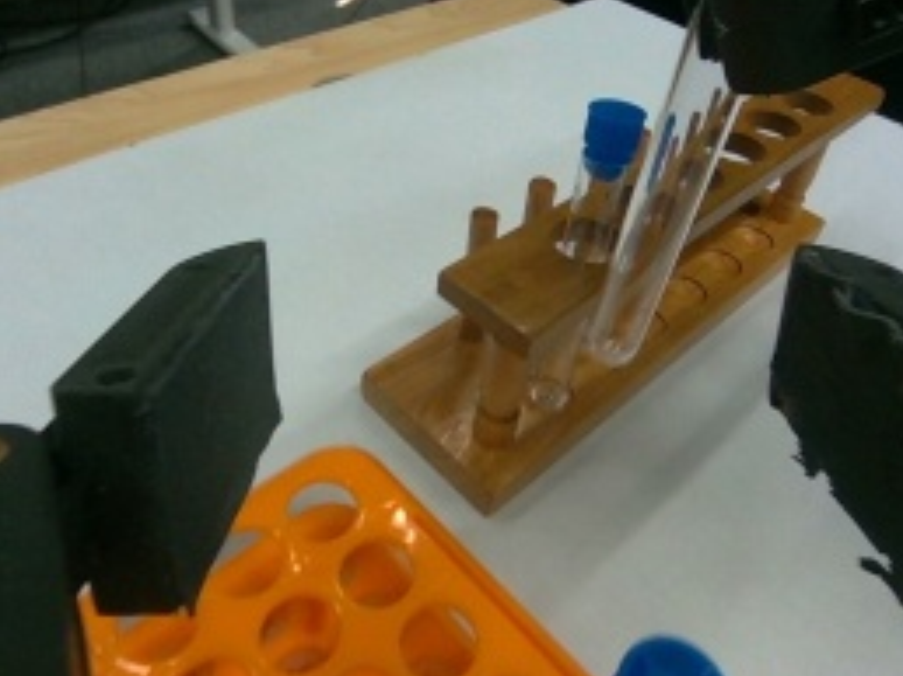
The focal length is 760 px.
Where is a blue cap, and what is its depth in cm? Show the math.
Location: (617, 117)
Edge pixels: (614, 99), (614, 176)
Apparent span = 176 - 99 = 77 px
Physical span ≈ 2.2 cm
Distance = focal length × physical span / apparent span = 760 × 2.2 / 77 = 21.7 cm
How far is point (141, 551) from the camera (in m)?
0.075
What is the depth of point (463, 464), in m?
0.251
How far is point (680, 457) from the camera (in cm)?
27.9
